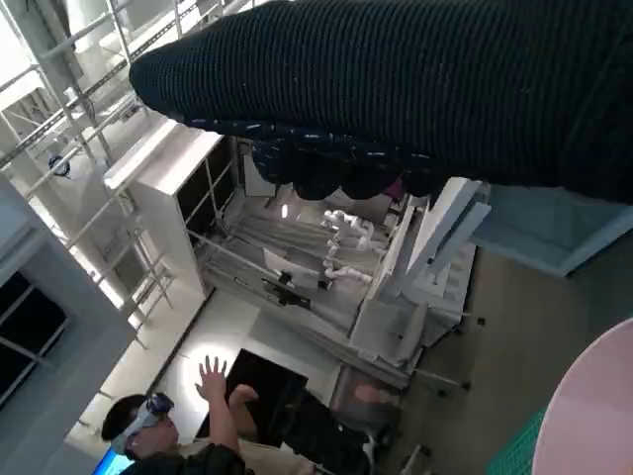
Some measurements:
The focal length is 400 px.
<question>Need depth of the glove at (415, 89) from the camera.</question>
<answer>67 mm.</answer>
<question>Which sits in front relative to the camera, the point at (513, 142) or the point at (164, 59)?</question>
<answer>The point at (513, 142).</answer>
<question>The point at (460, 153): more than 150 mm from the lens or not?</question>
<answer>No.</answer>
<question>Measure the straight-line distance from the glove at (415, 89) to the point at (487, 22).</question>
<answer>14 mm.</answer>
